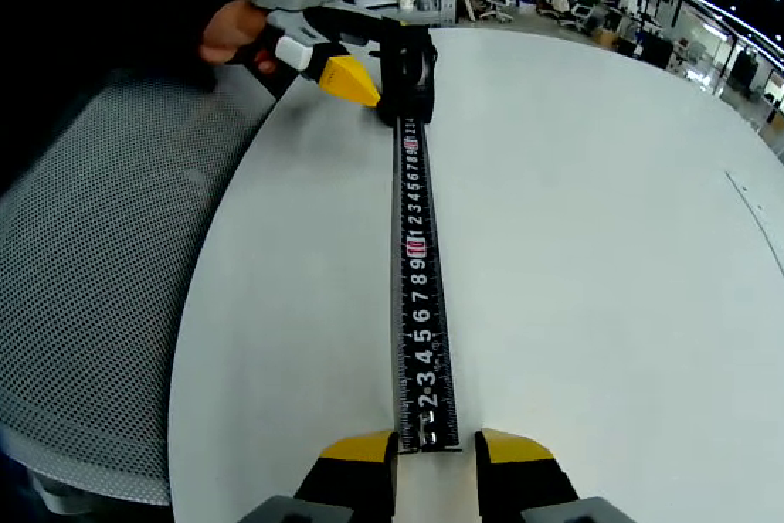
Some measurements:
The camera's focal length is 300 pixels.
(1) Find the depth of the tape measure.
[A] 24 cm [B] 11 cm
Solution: B
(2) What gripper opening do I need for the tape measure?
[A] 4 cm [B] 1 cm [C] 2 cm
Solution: C
